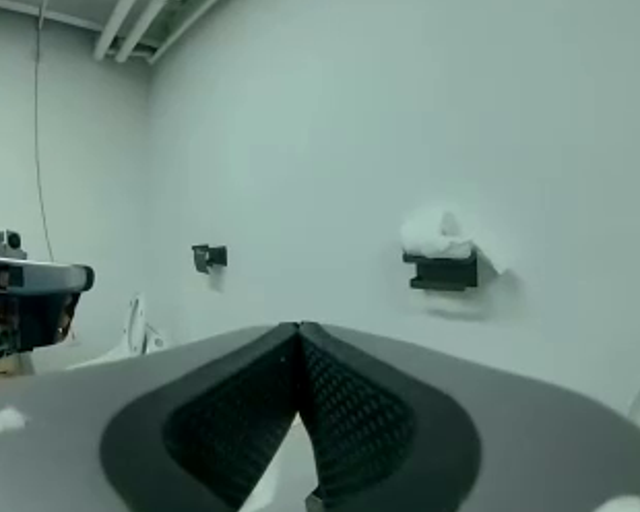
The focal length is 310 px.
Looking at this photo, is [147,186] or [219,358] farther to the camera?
[147,186]

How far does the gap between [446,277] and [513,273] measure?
0.165m

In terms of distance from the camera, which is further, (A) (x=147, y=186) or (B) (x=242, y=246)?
(A) (x=147, y=186)

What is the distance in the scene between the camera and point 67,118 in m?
1.725

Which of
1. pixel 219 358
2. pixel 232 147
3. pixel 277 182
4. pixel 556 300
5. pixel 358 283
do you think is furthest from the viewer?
pixel 232 147

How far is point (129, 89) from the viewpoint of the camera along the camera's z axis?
78.92 inches

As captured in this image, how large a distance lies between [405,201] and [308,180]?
38.5cm

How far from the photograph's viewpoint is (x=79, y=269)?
0.937 ft

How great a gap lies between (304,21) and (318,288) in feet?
3.433

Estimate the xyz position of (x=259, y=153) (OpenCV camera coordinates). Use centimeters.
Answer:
(-26.3, -42.9, 126.8)

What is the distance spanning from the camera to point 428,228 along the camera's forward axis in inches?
30.17

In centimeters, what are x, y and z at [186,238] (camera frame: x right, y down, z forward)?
(-78.3, -8.1, 177.5)

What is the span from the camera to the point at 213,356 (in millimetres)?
87

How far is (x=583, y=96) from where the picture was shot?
52.8 cm

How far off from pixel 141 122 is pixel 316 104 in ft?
6.072

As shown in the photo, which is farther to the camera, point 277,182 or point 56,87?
point 56,87

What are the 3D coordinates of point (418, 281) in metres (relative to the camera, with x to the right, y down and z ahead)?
(0.257, 0.073, 0.825)

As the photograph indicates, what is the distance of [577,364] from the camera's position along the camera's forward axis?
0.634 metres

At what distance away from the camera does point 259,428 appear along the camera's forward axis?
0.316 ft

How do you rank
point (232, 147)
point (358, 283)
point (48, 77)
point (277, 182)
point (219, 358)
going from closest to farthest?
point (219, 358), point (358, 283), point (277, 182), point (232, 147), point (48, 77)

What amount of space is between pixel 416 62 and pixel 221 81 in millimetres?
1099

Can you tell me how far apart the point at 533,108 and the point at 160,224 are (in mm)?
2180

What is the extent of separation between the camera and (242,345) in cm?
9.7
